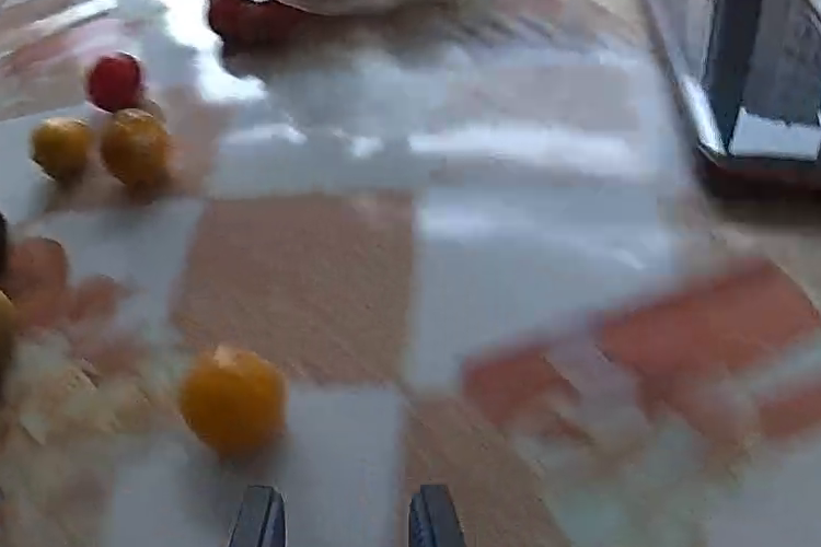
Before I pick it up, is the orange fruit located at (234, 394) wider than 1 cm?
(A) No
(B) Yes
B

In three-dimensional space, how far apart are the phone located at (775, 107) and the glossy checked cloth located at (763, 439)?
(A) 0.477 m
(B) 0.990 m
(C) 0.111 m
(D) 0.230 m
C

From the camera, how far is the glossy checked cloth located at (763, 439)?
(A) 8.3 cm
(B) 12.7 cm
B

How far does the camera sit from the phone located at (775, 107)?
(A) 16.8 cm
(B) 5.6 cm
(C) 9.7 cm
A

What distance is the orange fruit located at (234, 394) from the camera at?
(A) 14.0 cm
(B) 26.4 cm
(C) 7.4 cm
A

